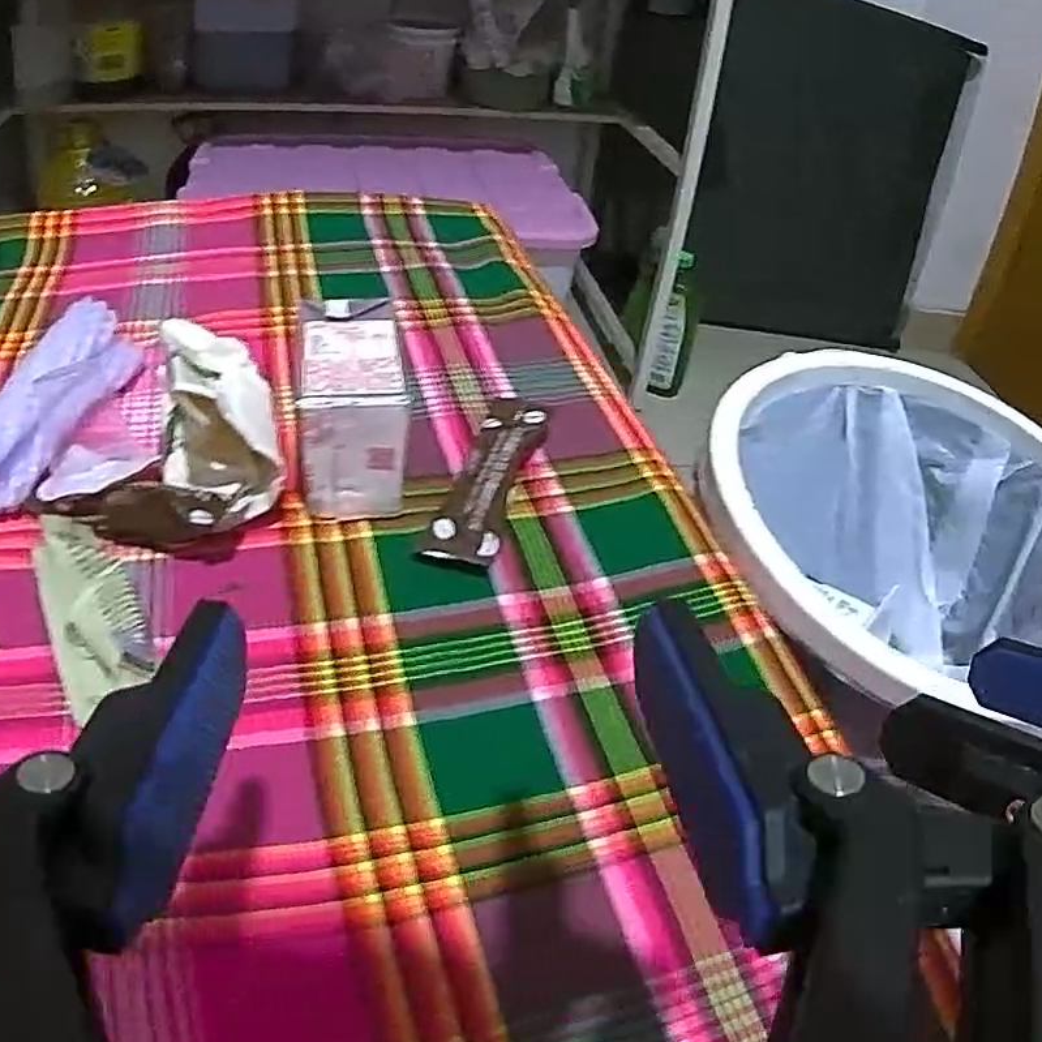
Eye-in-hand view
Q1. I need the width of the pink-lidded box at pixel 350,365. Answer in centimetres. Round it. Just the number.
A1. 4

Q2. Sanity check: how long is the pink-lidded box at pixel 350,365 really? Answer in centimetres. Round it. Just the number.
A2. 8

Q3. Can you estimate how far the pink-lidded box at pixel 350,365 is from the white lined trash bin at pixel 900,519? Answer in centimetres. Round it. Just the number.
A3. 34

